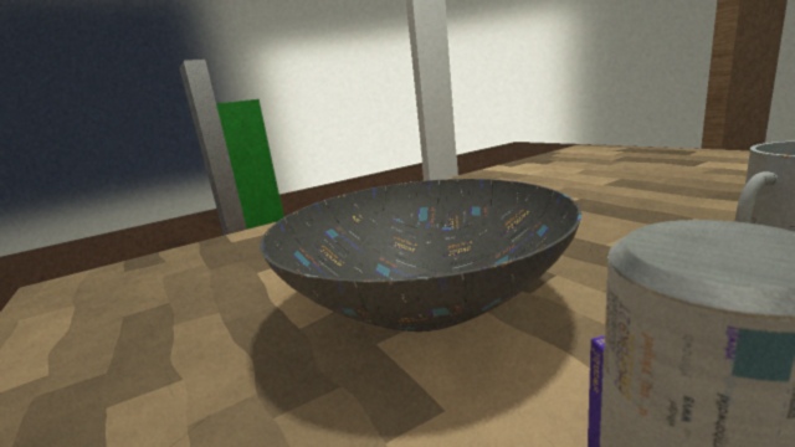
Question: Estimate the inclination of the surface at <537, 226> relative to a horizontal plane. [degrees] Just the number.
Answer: 51

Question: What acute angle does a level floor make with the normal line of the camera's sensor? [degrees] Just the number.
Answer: 18

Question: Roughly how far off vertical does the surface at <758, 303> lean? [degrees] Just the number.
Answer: 45

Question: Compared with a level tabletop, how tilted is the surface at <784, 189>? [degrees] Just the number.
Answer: 90

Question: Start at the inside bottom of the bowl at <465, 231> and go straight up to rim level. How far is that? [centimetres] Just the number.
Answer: 8.1

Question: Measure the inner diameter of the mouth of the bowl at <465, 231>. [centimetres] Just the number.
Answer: 25.1

